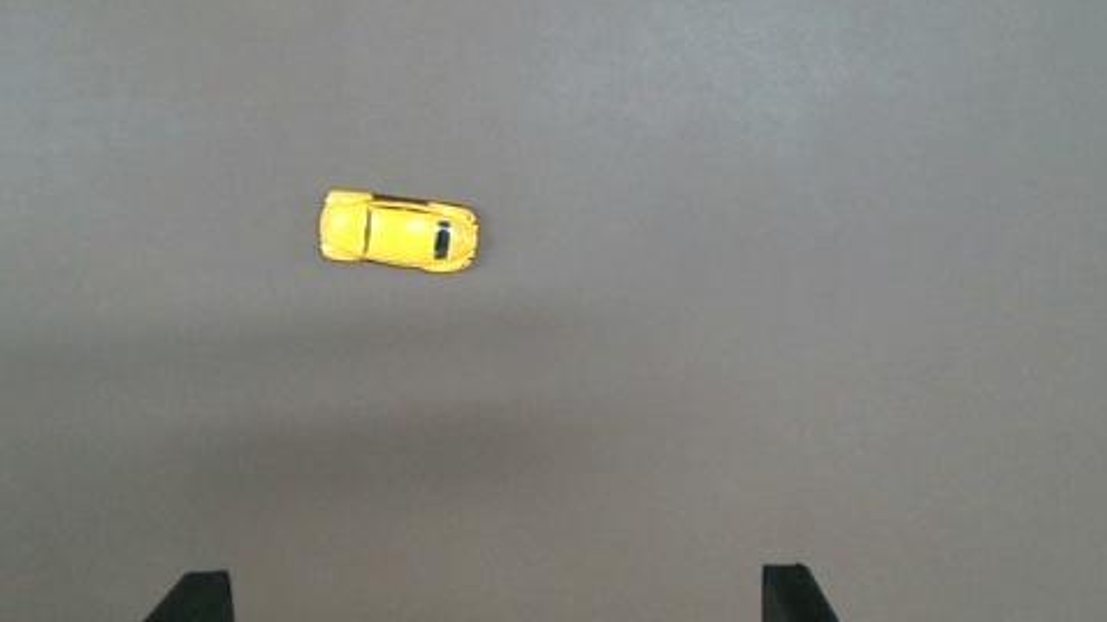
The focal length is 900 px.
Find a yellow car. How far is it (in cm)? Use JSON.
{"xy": [365, 226], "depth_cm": 57.8}
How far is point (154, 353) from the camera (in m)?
0.635
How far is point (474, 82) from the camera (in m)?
0.607
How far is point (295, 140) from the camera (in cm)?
61.5
